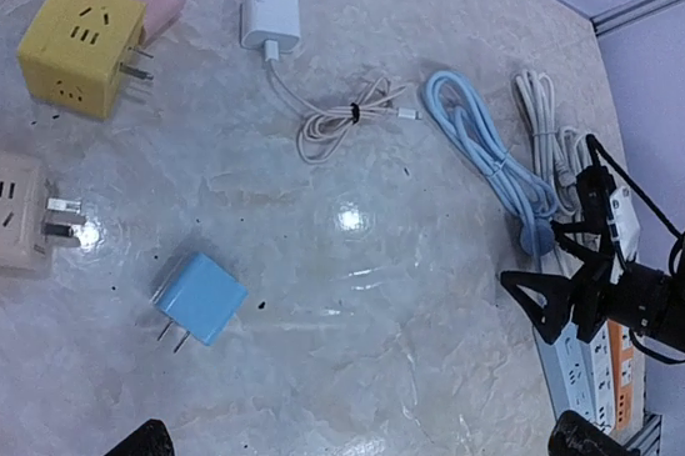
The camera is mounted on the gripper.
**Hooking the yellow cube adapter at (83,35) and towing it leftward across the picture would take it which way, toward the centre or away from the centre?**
away from the centre

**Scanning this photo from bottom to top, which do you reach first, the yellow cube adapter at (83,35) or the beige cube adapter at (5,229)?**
the beige cube adapter

